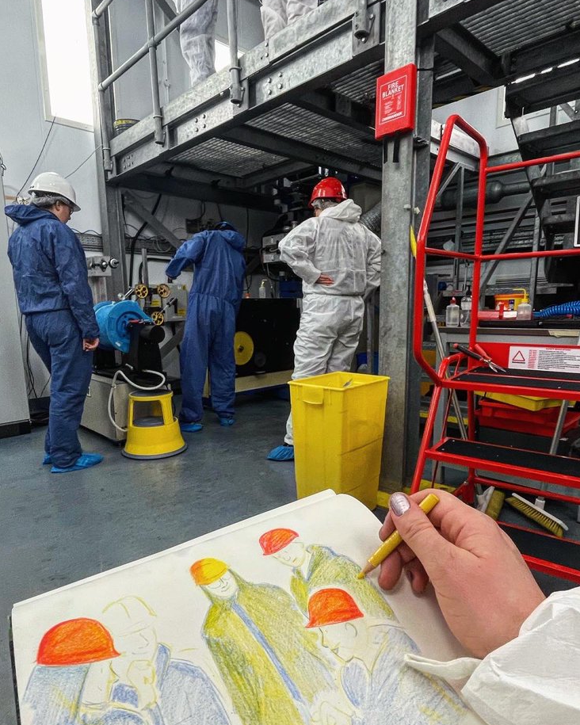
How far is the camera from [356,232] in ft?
7.60

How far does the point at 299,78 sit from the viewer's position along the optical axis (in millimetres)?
2065

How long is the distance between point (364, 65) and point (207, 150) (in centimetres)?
184

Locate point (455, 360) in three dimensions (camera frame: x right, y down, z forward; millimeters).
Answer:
(636, -13, 1579)

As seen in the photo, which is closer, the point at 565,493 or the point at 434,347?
the point at 565,493

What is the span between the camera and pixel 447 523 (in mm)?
652

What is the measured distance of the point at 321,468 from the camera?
1761 millimetres

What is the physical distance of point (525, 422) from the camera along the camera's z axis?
78.5 inches

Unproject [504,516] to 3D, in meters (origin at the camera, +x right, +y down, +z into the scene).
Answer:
(0.94, 0.66, 1.84)

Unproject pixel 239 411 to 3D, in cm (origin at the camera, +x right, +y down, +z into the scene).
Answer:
(-44, 41, 359)

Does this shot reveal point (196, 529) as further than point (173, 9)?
No

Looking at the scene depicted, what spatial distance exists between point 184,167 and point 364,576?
161 inches

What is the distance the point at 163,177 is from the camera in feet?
12.9

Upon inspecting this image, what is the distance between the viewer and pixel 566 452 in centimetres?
207

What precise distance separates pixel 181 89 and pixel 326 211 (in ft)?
10.4

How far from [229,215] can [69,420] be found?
3372 millimetres

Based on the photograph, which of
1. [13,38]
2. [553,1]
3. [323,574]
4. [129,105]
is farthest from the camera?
[129,105]

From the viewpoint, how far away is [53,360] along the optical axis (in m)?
2.29

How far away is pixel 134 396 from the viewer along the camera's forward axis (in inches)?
99.1

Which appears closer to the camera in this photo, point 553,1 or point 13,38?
point 553,1

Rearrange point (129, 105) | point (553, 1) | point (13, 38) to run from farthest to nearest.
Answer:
point (129, 105) → point (13, 38) → point (553, 1)

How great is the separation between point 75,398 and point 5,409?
102cm

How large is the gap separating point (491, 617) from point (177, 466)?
205 cm
